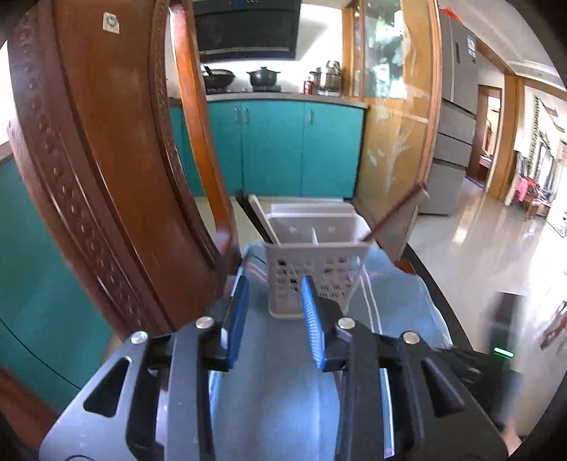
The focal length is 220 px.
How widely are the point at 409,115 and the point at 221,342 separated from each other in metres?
1.19

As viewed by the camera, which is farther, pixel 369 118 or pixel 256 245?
pixel 369 118

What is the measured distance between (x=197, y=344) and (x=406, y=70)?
129.0 centimetres

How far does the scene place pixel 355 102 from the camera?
1237 millimetres

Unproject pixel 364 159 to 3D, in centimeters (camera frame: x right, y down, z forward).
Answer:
(64.3, -49.2, 139.6)

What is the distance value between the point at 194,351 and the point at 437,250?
1582 millimetres

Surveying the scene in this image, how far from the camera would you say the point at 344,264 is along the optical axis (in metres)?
0.27

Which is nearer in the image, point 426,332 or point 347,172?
point 426,332

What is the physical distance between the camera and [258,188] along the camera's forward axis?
157.3cm

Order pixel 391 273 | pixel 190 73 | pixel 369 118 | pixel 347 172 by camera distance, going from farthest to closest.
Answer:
pixel 347 172, pixel 369 118, pixel 391 273, pixel 190 73

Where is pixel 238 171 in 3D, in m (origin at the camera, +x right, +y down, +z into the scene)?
(-0.251, -0.406, 1.492)

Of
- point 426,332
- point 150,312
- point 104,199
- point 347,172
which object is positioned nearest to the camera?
point 104,199

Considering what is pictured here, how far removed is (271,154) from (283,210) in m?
1.22

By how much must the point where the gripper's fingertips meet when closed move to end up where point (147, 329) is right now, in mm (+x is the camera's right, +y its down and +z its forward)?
(-100, 45, 7)

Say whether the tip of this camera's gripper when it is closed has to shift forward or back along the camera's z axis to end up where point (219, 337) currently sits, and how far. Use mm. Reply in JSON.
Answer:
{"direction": "back", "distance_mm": 59}

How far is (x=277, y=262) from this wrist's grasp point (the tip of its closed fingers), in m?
0.14

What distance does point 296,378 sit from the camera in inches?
9.69

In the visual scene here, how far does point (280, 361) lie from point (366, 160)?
143.5 cm

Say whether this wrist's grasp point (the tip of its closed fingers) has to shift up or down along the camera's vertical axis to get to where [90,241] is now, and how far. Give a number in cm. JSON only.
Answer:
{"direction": "up", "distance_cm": 2.7}

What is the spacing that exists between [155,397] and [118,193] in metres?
0.14

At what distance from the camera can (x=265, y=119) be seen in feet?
4.28

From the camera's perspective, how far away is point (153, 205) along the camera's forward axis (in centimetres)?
17.7

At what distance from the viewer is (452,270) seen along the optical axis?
99.6 centimetres

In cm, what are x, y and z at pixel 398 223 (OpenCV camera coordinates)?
(64.9, -2.7, 100.3)

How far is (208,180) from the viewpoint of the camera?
32.5cm

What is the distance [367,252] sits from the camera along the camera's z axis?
260mm
